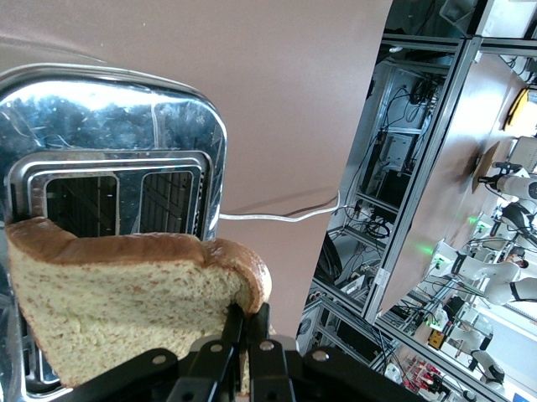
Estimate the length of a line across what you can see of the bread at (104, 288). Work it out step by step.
Real span ≈ 11.7 cm
Endpoints: (21, 311), (248, 249)
Apparent span = sqrt((248 - 21)^2 + (311 - 249)^2) = 235 px
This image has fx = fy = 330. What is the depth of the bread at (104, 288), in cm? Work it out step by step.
Depth = focal length * real span / apparent span = 330 * 11.7 / 235 = 16.4 cm
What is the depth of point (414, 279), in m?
1.709
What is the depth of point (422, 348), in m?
1.367
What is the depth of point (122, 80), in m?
0.174
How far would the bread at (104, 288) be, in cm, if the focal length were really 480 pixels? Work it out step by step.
Depth = focal length * real span / apparent span = 480 * 11.7 / 235 = 23.9 cm
